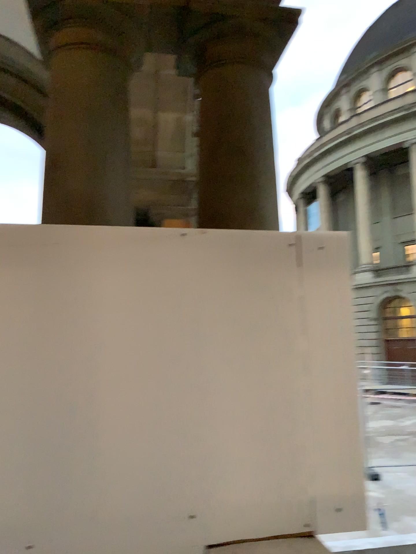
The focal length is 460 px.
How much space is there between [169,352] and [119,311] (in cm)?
23

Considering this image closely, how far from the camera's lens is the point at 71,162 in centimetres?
182

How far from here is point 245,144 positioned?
1.95m

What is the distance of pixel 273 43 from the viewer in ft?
6.82

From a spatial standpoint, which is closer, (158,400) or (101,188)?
(158,400)

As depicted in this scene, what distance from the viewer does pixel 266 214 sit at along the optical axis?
1.93 meters

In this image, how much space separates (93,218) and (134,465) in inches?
35.7

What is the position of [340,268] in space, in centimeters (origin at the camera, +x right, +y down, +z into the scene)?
(51, -1, 177)

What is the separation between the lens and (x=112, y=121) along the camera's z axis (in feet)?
6.28

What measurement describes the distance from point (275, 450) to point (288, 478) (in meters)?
0.11

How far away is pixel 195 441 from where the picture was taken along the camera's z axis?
1592mm

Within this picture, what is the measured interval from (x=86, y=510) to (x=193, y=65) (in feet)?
6.33

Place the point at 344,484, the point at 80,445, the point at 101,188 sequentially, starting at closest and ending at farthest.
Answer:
the point at 80,445
the point at 344,484
the point at 101,188

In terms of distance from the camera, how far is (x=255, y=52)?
2.04 m

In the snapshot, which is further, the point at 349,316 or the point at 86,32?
the point at 86,32

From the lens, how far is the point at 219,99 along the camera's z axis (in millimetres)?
2020

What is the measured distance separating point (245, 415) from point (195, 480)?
0.27 metres

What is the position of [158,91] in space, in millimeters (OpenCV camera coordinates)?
(-517, -1907, 4867)

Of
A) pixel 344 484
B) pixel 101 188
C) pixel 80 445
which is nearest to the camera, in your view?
pixel 80 445

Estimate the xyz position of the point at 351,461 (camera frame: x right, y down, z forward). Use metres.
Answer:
(0.52, 0.69, 1.68)

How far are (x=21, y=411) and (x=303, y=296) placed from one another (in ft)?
3.49

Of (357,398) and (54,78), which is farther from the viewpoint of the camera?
(54,78)

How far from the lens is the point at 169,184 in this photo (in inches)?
195
